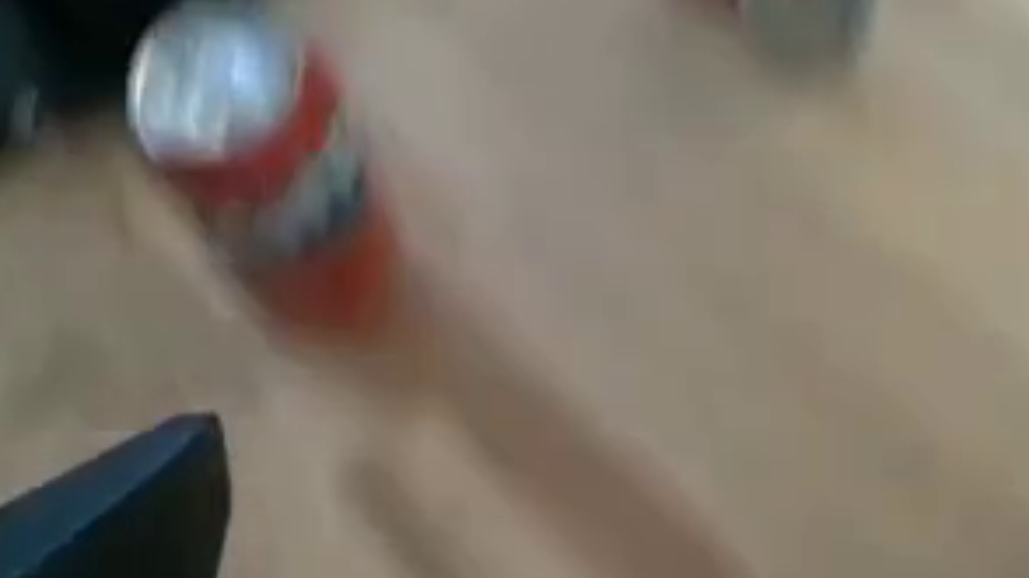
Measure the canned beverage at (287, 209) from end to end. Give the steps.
Physical span: about 12.6 cm
Edge pixels: (186, 7), (346, 327)
Apparent span = sqrt((346 - 186)^2 + (327 - 7)^2) = 358 px
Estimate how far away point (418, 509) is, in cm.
40.0
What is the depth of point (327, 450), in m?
0.413
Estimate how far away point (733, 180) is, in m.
0.450
